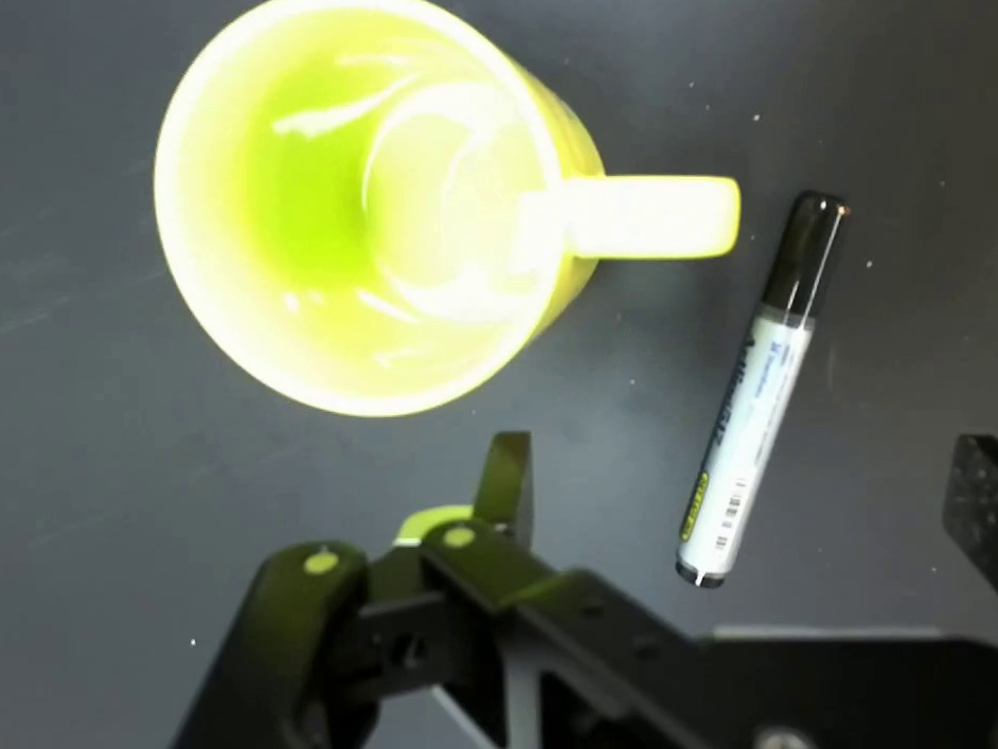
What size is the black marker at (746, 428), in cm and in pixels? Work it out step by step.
Real span ≈ 12.8 cm
Opposite edges: (693, 583), (828, 194)
Apparent span = sqrt((828 - 693)^2 + (583 - 194)^2) = 412 px
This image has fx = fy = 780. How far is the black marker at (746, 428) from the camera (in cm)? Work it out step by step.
Depth = focal length * real span / apparent span = 780 * 12.8 / 412 = 24.2 cm
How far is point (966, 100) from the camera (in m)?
0.227
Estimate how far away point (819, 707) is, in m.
0.081
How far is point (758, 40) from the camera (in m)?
0.230
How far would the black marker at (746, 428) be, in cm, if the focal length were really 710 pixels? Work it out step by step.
Depth = focal length * real span / apparent span = 710 * 12.8 / 412 = 22.1 cm
